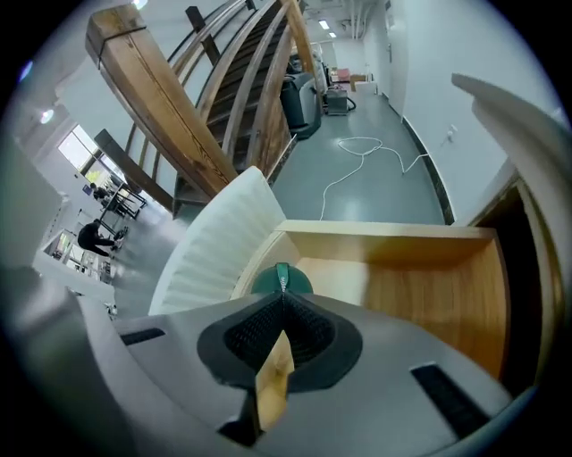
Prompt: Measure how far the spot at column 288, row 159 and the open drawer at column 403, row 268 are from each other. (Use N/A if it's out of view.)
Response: Around 137.7 cm.

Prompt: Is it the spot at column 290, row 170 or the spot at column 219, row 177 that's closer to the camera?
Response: Closer: the spot at column 219, row 177

